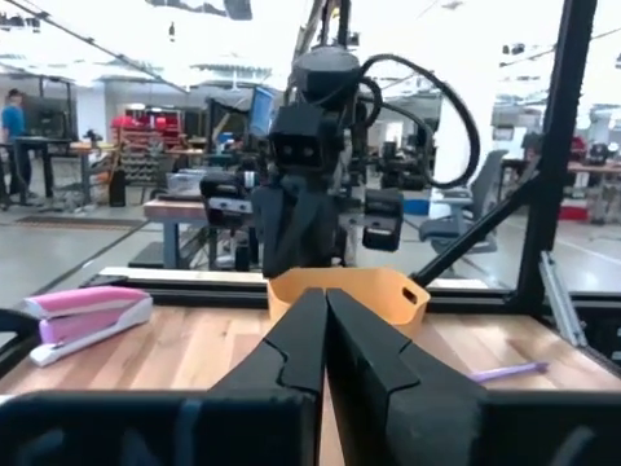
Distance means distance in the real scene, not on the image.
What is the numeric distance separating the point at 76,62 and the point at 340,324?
5.847 m

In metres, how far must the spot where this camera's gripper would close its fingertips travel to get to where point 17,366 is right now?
0.511

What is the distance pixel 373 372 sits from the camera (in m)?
0.065

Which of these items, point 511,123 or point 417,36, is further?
point 511,123

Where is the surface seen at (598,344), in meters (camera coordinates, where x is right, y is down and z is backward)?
(0.486, 0.189, -0.722)

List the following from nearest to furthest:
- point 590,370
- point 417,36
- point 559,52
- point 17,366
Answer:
point 17,366
point 590,370
point 559,52
point 417,36

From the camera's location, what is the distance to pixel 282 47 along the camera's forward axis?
15.991ft

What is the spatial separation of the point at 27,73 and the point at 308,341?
240.29 inches

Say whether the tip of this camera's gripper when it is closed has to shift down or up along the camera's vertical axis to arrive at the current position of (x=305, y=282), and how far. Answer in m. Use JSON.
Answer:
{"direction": "down", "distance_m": 0.054}

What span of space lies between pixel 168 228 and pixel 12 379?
131.2cm

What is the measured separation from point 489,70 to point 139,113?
3.958m

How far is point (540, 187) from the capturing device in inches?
26.18

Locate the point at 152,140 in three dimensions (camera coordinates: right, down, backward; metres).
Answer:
(-1.885, -1.098, -4.899)

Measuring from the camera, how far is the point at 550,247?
690 millimetres

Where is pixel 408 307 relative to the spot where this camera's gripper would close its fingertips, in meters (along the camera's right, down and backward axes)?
(0.132, 0.085, -0.487)

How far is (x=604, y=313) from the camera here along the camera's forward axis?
71.8 centimetres

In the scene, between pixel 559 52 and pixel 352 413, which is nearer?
pixel 352 413

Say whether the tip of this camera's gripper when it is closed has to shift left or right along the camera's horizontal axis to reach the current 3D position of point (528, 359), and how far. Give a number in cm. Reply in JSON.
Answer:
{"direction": "right", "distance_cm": 28.5}

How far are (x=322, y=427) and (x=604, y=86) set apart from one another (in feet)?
18.625

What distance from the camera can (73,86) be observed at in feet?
16.287

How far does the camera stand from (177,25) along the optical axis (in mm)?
4726

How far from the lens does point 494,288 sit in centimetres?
78.9

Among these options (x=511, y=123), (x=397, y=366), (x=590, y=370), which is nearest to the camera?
(x=397, y=366)

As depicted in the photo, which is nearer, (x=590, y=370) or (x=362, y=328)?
(x=362, y=328)

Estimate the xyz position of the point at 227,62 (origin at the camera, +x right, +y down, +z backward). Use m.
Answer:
(-0.979, -1.989, -4.866)

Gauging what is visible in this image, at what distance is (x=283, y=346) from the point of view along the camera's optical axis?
0.235ft

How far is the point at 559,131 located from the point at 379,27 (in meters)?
4.453
